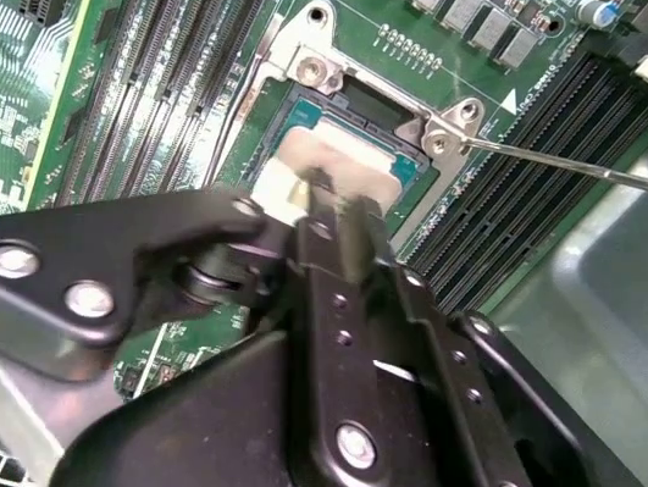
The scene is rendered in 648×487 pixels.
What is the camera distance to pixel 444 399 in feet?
0.279

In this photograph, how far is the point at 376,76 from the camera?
0.146m

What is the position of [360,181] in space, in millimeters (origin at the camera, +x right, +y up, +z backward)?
(12, 20, -157)

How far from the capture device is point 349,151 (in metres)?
0.152

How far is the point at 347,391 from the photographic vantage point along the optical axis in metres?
0.072

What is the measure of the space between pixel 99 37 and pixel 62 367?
0.301ft

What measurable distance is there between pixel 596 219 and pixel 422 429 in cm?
13.3

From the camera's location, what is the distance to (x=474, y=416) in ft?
0.269

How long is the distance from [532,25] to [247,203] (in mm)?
100

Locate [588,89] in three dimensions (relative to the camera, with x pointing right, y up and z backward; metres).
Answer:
(0.081, 0.047, -0.153)

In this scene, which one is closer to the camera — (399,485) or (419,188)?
(399,485)

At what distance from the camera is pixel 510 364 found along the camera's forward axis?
11.0 centimetres

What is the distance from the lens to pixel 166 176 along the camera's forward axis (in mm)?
155

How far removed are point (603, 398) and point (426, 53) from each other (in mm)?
117

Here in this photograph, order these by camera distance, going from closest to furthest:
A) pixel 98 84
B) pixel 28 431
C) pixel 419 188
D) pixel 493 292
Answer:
pixel 28 431 → pixel 98 84 → pixel 419 188 → pixel 493 292

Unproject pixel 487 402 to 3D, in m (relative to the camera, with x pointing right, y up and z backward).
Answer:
(0.029, -0.029, -0.088)

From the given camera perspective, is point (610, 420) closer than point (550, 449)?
No

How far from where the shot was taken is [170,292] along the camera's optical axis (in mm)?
101

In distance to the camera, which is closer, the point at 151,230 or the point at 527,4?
the point at 151,230

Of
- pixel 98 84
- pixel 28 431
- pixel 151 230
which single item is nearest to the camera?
pixel 28 431

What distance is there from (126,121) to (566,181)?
146mm

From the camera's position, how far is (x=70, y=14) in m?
0.131

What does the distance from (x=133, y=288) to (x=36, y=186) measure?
0.074m
